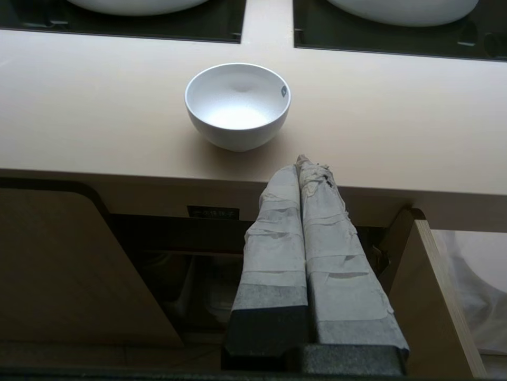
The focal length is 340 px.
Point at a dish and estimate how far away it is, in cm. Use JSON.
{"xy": [237, 106], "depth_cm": 42.3}
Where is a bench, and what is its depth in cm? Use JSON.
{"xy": [90, 106], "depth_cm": 43.6}
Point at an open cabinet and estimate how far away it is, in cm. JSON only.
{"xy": [163, 248], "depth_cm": 82.4}
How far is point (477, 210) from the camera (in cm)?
43.4
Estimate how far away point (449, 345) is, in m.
0.355
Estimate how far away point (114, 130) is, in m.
0.416
